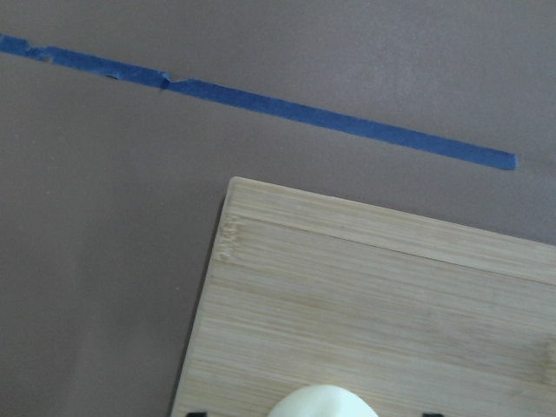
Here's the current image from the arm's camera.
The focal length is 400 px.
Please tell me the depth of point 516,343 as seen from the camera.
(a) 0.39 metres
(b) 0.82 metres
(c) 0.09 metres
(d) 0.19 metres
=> d
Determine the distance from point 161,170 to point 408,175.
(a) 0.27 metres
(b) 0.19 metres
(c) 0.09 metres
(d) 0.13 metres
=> d
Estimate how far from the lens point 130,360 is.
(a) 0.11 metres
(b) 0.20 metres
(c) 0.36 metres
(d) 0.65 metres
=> b
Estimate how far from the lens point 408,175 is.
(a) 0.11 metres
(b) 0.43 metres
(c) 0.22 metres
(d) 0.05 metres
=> c
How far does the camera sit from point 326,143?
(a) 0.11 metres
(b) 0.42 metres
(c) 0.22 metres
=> c
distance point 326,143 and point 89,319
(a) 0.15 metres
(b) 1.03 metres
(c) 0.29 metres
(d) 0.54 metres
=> a
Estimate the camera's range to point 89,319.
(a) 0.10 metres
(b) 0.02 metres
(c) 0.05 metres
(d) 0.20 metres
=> d
